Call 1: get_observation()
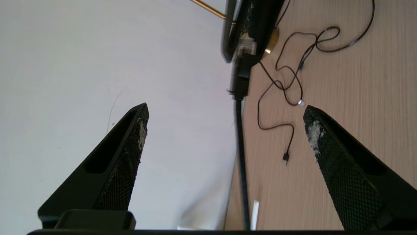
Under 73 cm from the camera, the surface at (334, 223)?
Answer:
Yep.
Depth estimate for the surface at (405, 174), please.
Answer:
31.2 cm.
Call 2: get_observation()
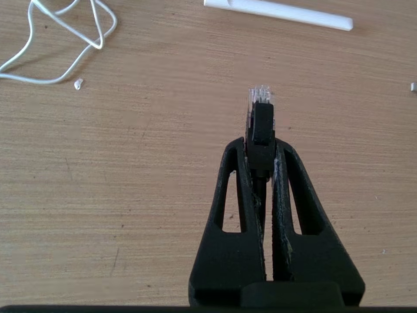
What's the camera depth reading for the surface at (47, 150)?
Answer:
24.4 cm.
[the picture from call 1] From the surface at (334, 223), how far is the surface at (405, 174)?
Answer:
14.2 cm.
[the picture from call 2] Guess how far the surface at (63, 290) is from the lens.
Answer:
22.6 cm.
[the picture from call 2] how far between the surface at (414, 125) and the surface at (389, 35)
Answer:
11.8 cm.
